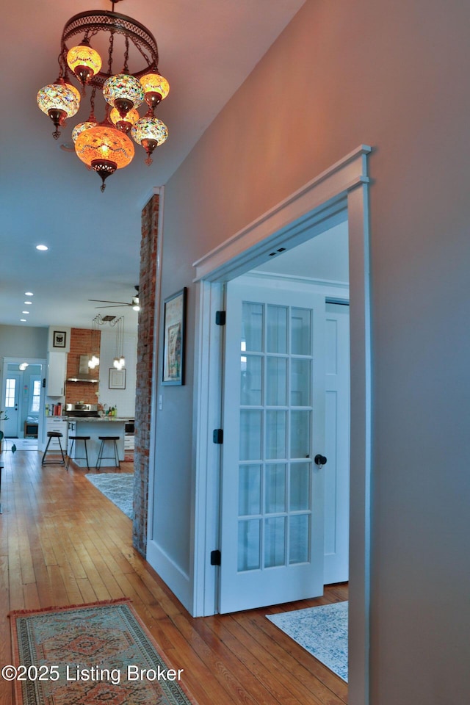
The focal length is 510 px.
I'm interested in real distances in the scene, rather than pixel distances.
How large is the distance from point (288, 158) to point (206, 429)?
1.70m

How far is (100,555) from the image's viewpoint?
4223 millimetres

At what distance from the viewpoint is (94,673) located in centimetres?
238

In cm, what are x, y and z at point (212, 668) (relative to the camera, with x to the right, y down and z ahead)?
(-11, 154, 246)

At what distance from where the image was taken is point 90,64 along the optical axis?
2.08 meters

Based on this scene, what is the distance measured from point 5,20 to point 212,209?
141 centimetres

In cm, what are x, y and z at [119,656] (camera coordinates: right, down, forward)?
(-58, 153, 254)

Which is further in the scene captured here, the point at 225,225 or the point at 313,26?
the point at 225,225

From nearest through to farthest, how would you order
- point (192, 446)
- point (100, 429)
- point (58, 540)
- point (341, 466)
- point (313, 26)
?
point (313, 26) < point (192, 446) < point (341, 466) < point (58, 540) < point (100, 429)

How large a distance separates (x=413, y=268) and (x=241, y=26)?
5.57ft

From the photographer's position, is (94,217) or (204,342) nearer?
(204,342)

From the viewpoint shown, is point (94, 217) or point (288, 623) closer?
point (288, 623)

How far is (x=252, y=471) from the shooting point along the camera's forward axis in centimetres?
335

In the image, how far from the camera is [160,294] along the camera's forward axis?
4.23 meters

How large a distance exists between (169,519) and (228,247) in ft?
6.64

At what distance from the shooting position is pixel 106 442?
32.2 feet

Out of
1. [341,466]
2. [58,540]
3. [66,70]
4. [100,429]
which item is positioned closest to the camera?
[66,70]

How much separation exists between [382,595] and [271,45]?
2.49 meters

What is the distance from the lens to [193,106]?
313cm

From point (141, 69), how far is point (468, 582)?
9.60 feet

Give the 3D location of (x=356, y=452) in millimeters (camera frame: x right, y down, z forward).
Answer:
(397, 325, 1654)

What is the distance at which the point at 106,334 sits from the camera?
1252 centimetres

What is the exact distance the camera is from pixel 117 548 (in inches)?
174
